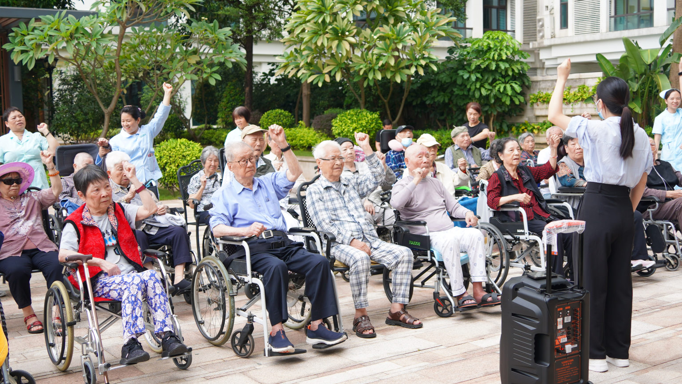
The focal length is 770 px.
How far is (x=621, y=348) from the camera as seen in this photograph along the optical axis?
458 centimetres

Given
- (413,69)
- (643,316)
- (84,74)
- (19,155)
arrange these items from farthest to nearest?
(413,69) → (84,74) → (19,155) → (643,316)

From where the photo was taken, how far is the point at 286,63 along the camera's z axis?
1666 centimetres

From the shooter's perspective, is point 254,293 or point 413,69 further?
point 413,69

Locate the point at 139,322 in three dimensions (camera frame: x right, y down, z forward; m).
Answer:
(-1.20, 0.78, 4.64)

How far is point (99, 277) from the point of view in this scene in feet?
15.7

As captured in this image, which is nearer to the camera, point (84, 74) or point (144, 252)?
point (144, 252)

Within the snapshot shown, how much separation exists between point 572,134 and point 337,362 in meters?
2.05

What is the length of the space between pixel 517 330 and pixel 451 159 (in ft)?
15.6

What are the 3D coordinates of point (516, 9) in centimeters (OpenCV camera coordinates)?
(770, -804, 3338)

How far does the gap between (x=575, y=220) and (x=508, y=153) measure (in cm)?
247

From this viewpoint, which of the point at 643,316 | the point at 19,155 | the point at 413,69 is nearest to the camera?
the point at 643,316

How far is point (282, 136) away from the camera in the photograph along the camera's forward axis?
6.01 meters

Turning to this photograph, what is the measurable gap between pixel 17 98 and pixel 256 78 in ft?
45.2

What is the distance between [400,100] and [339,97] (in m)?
2.62

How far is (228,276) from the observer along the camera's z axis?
4960 millimetres

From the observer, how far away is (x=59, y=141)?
18573 millimetres

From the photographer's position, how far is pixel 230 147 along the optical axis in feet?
18.1

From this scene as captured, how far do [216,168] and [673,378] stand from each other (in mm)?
4267

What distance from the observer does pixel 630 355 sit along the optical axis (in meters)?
4.91

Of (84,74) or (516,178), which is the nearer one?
(516,178)

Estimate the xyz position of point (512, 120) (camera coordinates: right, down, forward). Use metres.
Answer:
(4.46, -1.85, 19.80)

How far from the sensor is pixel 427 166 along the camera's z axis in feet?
19.3
